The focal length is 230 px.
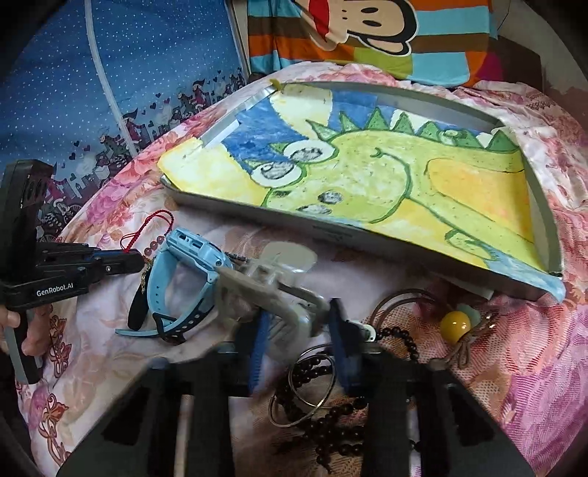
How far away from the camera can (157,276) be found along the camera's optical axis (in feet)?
0.442

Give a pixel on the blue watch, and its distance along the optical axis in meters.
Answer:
(191,264), 0.132 meters

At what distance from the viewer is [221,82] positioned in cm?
87.2

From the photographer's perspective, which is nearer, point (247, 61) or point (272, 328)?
point (272, 328)

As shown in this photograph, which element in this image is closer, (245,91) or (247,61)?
(245,91)

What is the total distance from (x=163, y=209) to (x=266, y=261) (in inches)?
6.50

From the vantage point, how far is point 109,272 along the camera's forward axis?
141 millimetres

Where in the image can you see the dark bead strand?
(331, 415)

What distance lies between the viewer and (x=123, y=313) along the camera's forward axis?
143 mm

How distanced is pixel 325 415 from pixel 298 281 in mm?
69

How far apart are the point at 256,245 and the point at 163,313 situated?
8.2 centimetres

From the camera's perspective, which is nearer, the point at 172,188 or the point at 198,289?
the point at 198,289

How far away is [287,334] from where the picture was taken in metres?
0.103

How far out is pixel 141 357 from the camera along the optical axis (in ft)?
0.358

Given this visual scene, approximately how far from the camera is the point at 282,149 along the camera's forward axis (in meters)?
0.226

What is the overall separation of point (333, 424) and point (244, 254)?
0.124 meters

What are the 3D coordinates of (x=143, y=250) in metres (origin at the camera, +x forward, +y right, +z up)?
(0.186, -0.150, -0.003)

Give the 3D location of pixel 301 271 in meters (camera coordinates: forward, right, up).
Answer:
(0.113, 0.003, -0.012)

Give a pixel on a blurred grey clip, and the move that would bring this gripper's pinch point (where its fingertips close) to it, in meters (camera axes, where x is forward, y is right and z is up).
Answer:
(272, 290), offset (-0.027, -0.012, 0.017)

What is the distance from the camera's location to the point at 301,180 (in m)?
0.189
